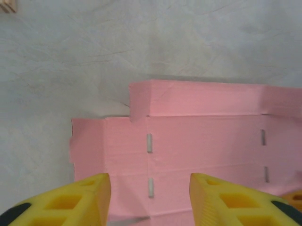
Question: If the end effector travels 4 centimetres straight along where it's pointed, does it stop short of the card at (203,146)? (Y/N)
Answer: Y.

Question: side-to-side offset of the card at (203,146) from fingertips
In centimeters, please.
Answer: 6.1 centimetres right.

